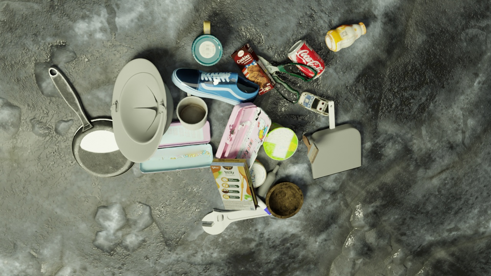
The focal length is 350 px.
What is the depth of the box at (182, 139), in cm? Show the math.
Endpoints: (139, 164), (213, 157)
Real size ≈ 21.7 cm
Size in the image = √((213 − 139)² + (164 − 157)²) = 74 px
Depth = focal length × real size / size in the image = 350 × 21.7 / 74 = 102.6 cm
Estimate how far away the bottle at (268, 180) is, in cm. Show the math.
Endpoints: (279, 162), (259, 196)
Real size ≈ 12.3 cm
Size in the image = √((279 − 259)² + (196 − 162)²) = 39 px
Depth = focal length × real size / size in the image = 350 × 12.3 / 39 = 110.4 cm
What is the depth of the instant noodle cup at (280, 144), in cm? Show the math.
Endpoints: (288, 127), (274, 159)
Real size ≈ 10.2 cm
Size in the image = √((288 − 274)² + (159 − 127)²) = 35 px
Depth = focal length × real size / size in the image = 350 × 10.2 / 35 = 102.0 cm
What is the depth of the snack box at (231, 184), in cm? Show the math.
Endpoints: (227, 158), (240, 210)
Real size ≈ 16.0 cm
Size in the image = √((240 − 227)² + (210 − 158)²) = 54 px
Depth = focal length × real size / size in the image = 350 × 16.0 / 54 = 103.7 cm
